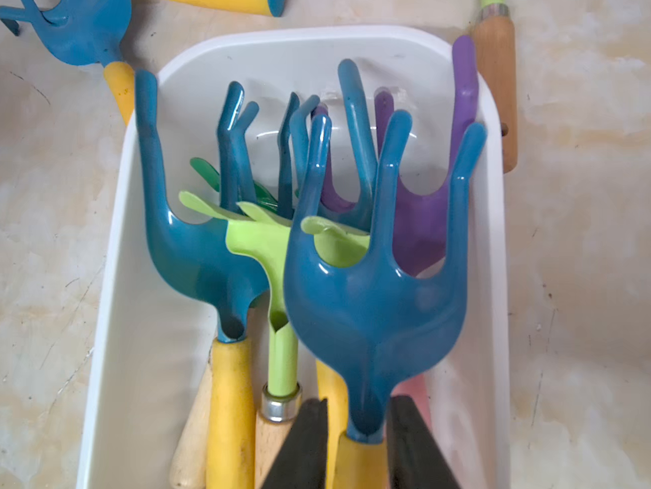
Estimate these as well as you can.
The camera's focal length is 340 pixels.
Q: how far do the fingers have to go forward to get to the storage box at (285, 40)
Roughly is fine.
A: Roughly 11 cm.
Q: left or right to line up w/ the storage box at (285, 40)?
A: For the storage box at (285, 40), it's left.
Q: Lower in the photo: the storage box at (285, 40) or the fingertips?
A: The fingertips are lower in the photo.
